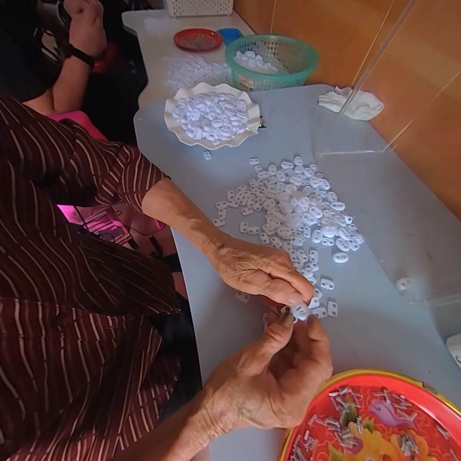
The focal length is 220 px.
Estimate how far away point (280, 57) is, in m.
0.551
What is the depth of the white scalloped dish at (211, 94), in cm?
42.9
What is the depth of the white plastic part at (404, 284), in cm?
29.9
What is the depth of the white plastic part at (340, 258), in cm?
31.4
